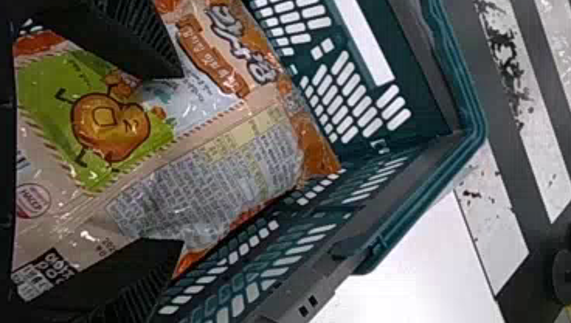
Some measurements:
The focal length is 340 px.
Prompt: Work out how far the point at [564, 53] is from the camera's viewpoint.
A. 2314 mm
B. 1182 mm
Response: A. 2314 mm

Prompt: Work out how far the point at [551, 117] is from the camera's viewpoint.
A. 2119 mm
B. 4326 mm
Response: A. 2119 mm

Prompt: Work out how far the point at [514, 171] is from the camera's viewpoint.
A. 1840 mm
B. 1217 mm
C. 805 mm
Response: A. 1840 mm

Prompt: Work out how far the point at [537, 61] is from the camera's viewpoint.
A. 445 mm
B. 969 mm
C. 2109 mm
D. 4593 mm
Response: C. 2109 mm

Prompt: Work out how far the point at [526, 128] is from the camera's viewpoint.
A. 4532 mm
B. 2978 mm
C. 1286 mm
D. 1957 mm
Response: D. 1957 mm

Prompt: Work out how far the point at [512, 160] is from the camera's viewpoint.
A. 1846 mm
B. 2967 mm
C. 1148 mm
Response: A. 1846 mm

